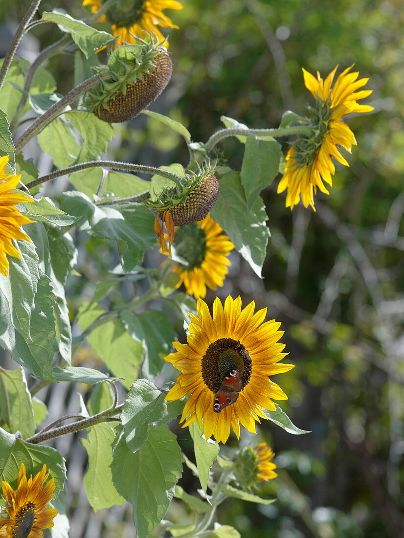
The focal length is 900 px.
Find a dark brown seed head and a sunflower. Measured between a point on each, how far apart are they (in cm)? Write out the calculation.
Dark brown seed head: at (138, 93), depth ≈ 101.6 cm
Sunflower: at (227, 367), depth ≈ 96.5 cm
Gap in the image plane ≈ 32.0 cm
Depth gap = 101.6 - 96.5 = 5.1 cm
Total distance = √(gap in the image plane² + depth gap²) = √(32.0² + 5.1²) = 32.4 cm
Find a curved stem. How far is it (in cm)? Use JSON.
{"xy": [106, 165], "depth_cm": 99.2}
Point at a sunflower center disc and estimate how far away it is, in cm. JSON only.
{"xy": [225, 362], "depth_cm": 97.3}
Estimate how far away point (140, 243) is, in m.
1.026
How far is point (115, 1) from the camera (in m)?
1.179
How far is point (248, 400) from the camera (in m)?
0.980
